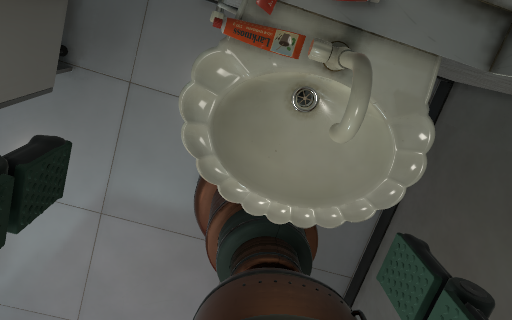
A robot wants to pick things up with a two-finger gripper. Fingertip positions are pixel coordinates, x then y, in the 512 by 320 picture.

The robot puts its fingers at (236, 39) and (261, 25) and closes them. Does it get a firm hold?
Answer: No

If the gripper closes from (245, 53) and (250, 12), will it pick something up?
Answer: Yes

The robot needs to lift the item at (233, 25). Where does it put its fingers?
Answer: [[247, 55], [259, 12]]

